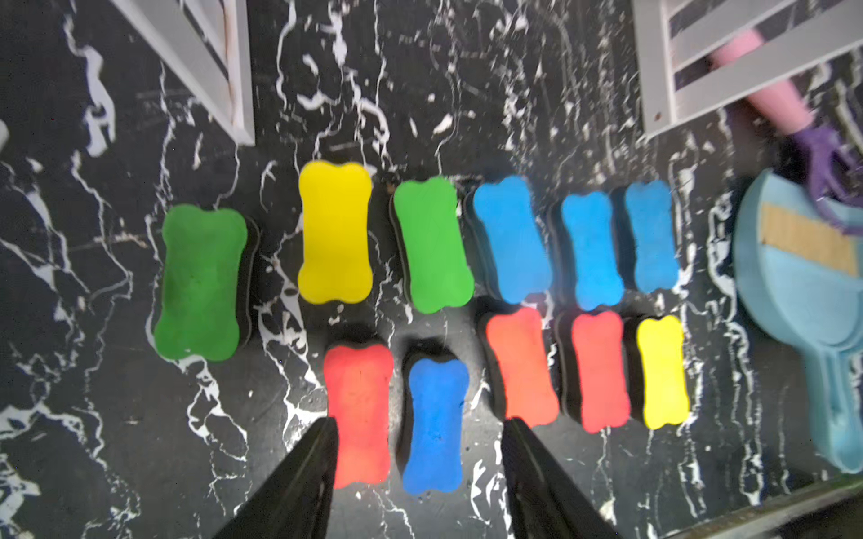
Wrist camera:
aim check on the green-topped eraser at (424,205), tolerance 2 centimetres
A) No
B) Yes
A
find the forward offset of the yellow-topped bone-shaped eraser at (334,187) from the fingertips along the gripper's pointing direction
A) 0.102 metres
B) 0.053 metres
A
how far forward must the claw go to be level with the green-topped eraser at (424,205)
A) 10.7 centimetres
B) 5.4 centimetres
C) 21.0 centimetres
A
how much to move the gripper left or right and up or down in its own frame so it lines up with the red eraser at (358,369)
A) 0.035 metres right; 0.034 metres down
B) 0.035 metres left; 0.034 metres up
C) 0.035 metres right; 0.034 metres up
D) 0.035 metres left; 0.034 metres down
D
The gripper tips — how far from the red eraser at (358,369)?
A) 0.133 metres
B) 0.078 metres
B
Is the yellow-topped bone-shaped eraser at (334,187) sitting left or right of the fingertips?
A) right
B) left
B
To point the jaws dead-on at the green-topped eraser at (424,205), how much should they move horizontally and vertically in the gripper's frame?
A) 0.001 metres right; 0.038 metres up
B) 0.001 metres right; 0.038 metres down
A
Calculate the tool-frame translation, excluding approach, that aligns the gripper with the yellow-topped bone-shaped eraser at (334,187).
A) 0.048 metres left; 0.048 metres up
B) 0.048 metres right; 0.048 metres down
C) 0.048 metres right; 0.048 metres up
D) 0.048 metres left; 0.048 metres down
A
